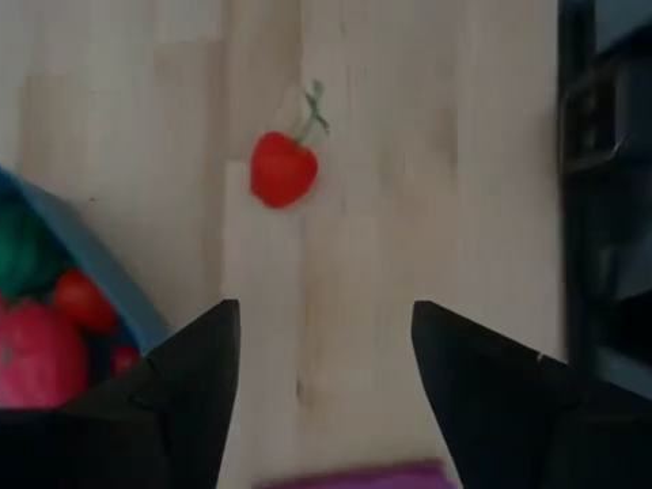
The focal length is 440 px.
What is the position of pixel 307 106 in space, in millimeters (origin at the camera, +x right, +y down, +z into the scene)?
(-12, -86, 275)

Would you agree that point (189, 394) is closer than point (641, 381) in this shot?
Yes

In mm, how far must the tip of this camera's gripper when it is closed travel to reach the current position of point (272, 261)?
165

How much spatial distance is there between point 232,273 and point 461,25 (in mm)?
208

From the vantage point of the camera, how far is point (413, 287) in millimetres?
270

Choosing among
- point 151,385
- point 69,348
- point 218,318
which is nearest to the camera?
point 151,385

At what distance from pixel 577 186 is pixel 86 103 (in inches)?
12.20

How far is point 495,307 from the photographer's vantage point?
27.0 cm

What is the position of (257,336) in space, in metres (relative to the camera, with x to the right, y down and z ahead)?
(-0.043, 0.057, 0.269)

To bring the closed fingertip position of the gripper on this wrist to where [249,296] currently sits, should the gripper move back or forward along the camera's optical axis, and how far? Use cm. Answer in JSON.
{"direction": "forward", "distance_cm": 16.0}

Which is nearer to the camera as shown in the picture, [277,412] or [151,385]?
[151,385]

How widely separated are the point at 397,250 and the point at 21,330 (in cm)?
21.6

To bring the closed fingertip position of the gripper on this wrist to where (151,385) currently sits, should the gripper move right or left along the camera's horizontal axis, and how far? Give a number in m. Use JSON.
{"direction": "left", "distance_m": 0.026}

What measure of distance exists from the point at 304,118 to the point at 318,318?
0.124 m

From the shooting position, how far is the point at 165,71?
0.276 metres

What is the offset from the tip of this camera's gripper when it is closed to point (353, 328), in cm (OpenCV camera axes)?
(1.6, 3.1, 16.0)

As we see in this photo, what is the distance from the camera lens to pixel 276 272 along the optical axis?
0.887ft

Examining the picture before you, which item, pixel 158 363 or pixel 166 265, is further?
pixel 166 265

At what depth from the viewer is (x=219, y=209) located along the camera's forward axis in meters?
0.272

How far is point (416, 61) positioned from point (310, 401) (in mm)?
218

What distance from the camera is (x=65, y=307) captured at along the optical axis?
0.234 metres

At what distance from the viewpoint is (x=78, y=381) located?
0.736 ft

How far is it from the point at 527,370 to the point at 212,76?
26.2cm

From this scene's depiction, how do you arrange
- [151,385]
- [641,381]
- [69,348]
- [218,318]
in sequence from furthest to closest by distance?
[641,381]
[69,348]
[218,318]
[151,385]

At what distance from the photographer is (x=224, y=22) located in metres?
0.278

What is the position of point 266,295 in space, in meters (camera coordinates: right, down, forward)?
(-0.037, 0.031, 0.270)

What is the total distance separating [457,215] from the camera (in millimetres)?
273
